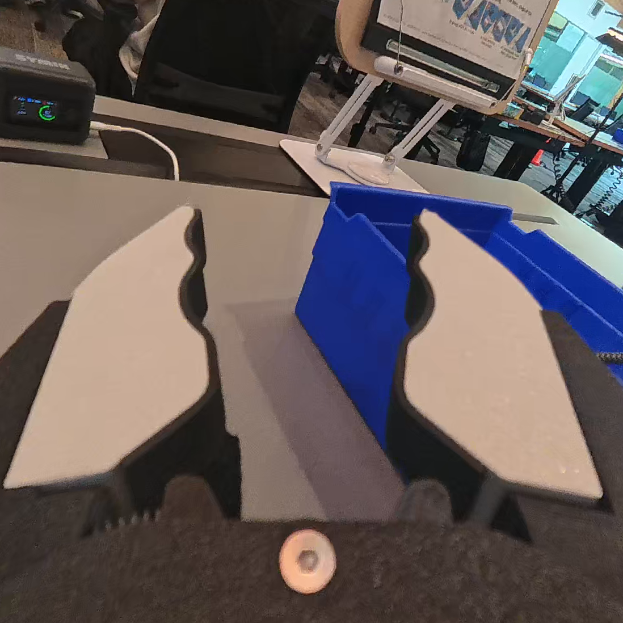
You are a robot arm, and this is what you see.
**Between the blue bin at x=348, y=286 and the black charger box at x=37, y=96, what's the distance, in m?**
The actual distance between the blue bin at x=348, y=286 and the black charger box at x=37, y=96 is close to 0.294 m.

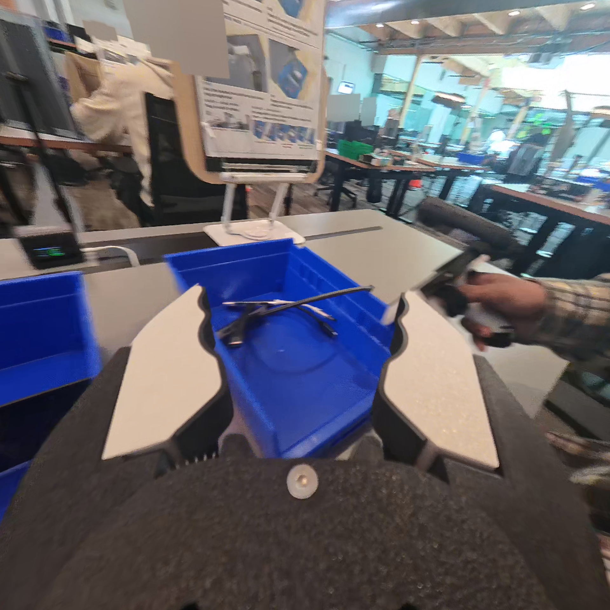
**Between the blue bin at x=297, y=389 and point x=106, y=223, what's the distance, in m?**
The actual distance between the blue bin at x=297, y=389 and point x=106, y=223 is close to 2.594 m.

